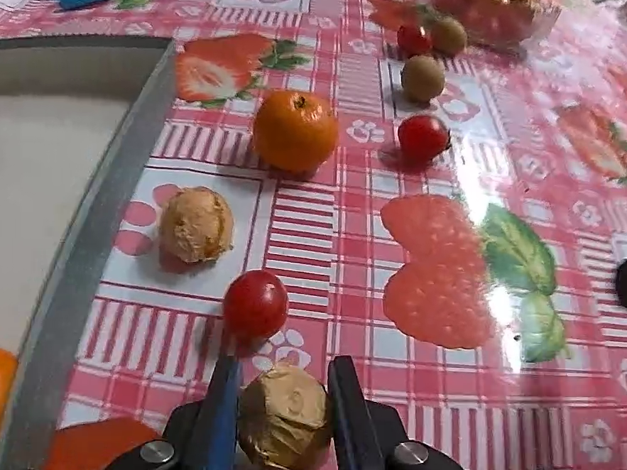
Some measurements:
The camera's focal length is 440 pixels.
The red tomato is roughly 20 mm across.
Seen from the camera, of the gold-foil wrapped ball seen at 285,424 and the kiwi the further one is the kiwi.
In reality, the pale wrapped ball seen at 197,223 is 27 mm wide.
In camera coordinates, the red patterned tablecloth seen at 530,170 has a depth of 211 mm.
